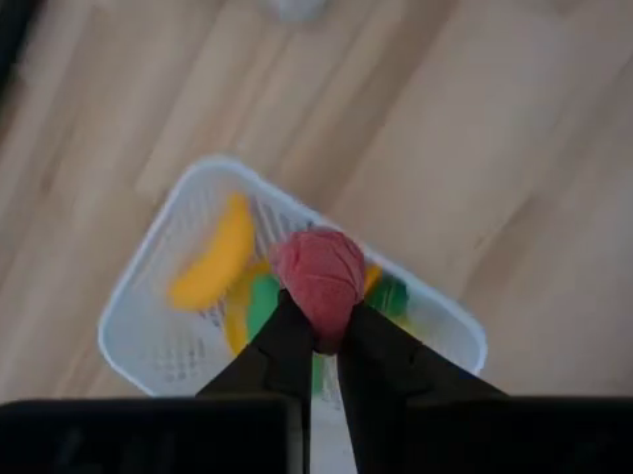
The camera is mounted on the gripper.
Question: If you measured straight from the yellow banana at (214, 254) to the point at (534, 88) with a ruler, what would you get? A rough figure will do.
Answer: 24 centimeters

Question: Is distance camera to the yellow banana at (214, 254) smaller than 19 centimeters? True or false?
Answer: False

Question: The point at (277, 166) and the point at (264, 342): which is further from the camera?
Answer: The point at (277, 166)

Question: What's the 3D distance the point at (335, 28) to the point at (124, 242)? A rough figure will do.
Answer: 23 centimeters

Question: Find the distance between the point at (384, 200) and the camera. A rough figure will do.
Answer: 31 centimeters

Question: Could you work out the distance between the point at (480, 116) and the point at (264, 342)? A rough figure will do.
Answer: 27 centimeters

